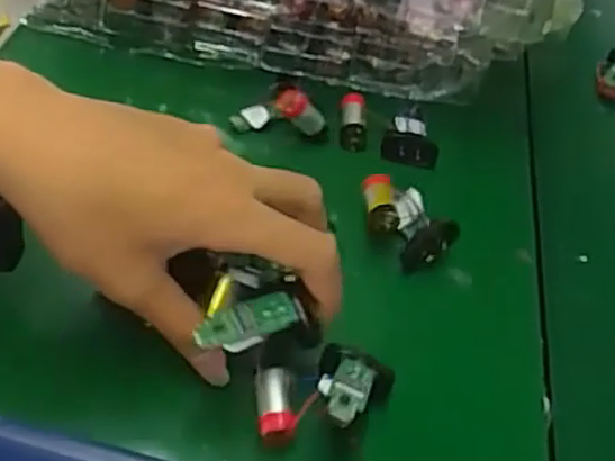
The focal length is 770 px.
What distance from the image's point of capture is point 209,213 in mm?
290

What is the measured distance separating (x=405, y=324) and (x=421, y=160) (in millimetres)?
172

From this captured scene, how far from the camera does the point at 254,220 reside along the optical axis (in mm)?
297

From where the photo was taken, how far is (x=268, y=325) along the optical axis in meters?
0.312

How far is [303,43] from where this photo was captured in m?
0.472

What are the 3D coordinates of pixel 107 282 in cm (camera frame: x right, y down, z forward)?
(-7.8, 2.0, 29.4)

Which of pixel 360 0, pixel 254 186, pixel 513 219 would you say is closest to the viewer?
pixel 254 186

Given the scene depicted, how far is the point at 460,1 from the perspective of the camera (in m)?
0.441

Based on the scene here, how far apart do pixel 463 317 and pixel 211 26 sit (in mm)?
277

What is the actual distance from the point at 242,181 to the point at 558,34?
34.7 cm

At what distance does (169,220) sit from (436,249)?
6.39 inches

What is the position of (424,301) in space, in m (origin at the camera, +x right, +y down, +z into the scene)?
(0.087, 0.053, 0.582)

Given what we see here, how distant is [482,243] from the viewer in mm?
571

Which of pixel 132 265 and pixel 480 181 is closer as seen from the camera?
pixel 132 265

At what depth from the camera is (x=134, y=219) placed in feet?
0.917

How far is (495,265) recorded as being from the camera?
56.6cm

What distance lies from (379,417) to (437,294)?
0.103 metres

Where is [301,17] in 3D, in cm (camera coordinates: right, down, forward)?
(-0.3, -12.9, 45.9)

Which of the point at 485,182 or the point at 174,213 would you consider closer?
the point at 174,213

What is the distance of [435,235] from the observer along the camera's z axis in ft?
1.290

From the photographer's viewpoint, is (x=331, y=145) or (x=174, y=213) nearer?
(x=174, y=213)

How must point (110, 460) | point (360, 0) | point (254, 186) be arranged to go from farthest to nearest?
point (360, 0) → point (254, 186) → point (110, 460)

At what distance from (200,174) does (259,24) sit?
0.215m
